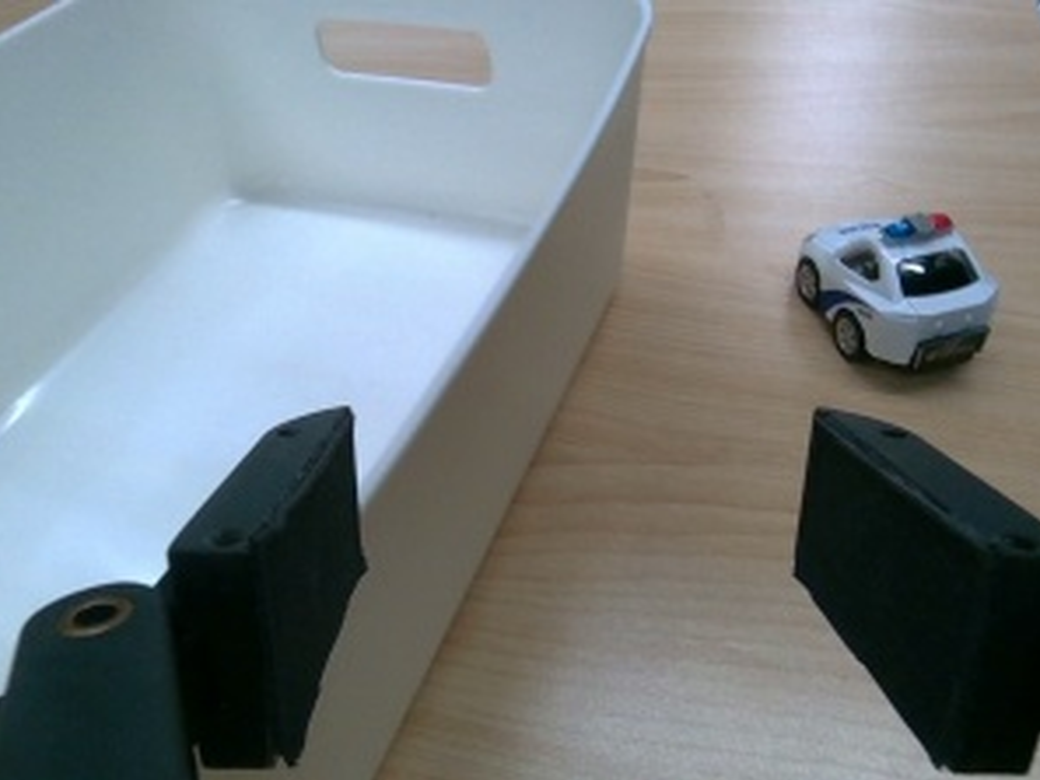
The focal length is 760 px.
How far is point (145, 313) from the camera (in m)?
0.290
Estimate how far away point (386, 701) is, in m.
0.163
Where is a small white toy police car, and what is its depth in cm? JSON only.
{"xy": [894, 281], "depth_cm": 21.9}
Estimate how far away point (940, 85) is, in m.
0.343
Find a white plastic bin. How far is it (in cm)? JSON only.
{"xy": [162, 236], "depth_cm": 30.6}
